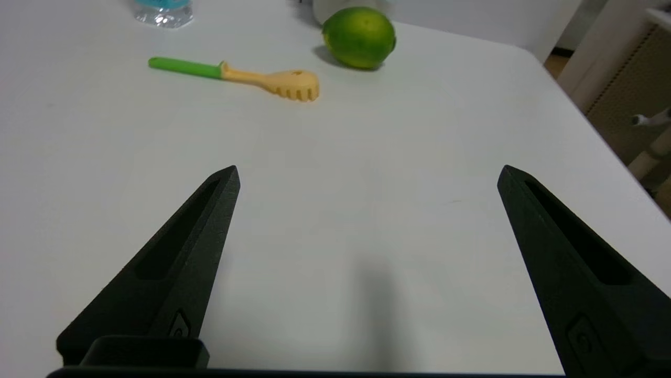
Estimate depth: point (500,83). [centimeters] 47.1 cm.
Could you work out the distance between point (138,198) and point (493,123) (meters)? 0.356 m.
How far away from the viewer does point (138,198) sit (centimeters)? 21.8 cm.
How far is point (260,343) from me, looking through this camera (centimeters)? 16.6 cm.
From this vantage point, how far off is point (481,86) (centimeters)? 45.4 cm.
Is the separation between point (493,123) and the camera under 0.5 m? Yep.
